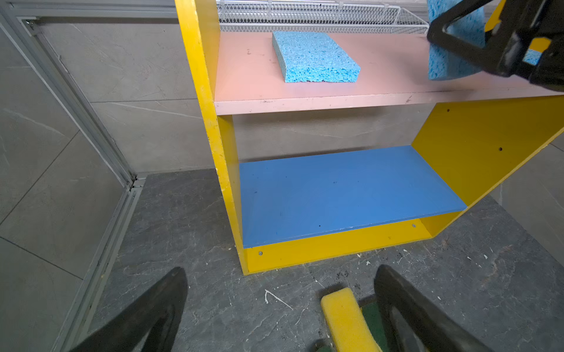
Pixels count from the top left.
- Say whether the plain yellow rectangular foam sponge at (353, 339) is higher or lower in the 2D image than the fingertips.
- Lower
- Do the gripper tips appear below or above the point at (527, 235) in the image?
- Below
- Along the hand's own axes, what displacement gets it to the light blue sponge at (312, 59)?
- 0.03m right; 0.09m up; 0.16m forward
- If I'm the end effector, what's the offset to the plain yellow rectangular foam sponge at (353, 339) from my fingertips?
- 0.14m right; 0.35m down; 0.13m forward
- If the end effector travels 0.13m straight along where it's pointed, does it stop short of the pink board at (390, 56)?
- Yes
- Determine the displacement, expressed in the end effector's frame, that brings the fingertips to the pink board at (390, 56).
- 0.15m right; 0.09m up; 0.23m forward
